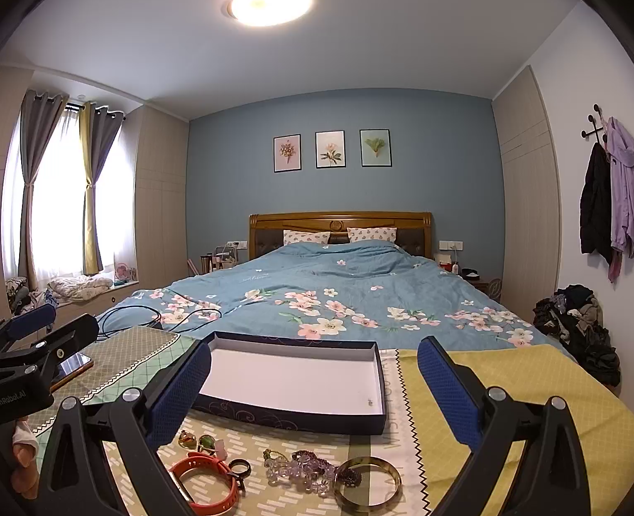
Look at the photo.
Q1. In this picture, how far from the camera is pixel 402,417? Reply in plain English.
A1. Maybe 0.25 meters.

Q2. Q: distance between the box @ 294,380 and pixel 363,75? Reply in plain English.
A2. Approximately 2.61 meters.

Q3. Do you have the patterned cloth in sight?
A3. yes

